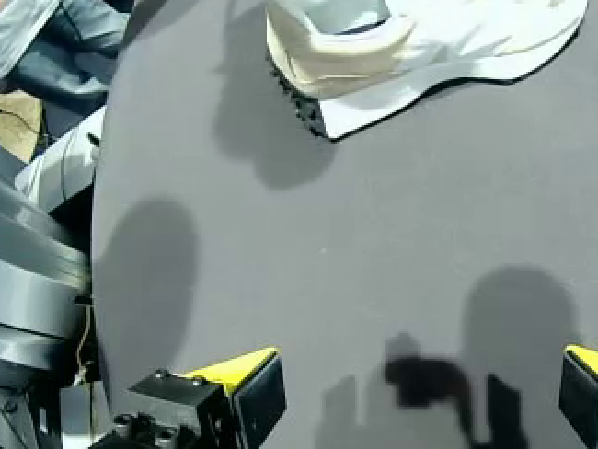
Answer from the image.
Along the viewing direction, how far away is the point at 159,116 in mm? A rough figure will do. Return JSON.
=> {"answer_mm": 409}
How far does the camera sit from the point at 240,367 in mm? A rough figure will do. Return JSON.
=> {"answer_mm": 107}
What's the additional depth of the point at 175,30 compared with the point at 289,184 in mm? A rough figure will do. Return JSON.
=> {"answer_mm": 155}
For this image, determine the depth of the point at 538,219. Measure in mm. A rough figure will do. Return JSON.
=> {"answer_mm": 230}
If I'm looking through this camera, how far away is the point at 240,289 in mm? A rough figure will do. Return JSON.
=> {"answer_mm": 300}
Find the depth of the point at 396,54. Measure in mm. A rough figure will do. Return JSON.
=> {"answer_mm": 247}
